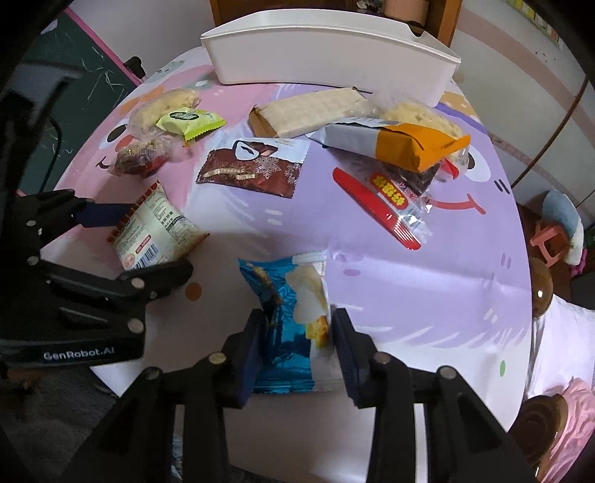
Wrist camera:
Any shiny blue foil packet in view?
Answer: Yes.
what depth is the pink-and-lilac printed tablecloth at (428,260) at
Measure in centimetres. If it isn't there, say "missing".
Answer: 13.8
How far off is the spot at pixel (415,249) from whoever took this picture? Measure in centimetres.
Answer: 14.1
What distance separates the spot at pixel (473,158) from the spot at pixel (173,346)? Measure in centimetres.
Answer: 32.4
